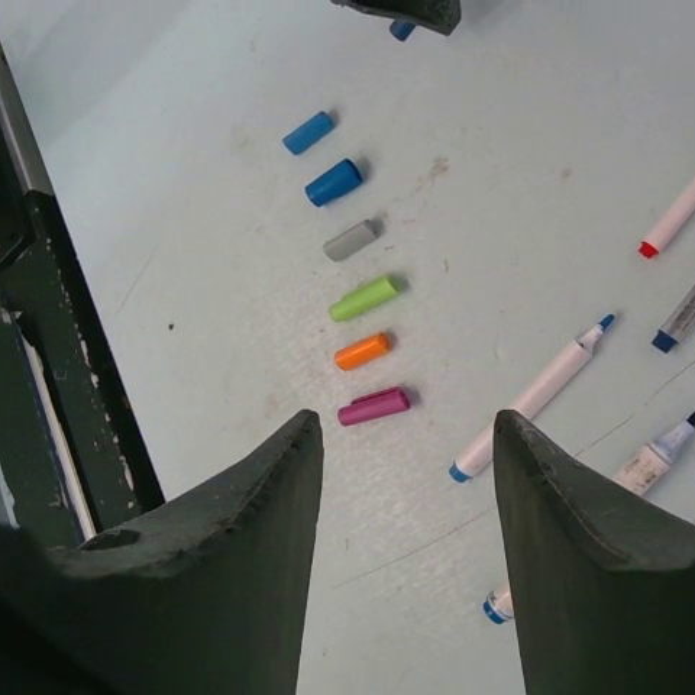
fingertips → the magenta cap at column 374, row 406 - 19 cm
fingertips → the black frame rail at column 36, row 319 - 44 cm
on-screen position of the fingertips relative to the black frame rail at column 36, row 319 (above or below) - below
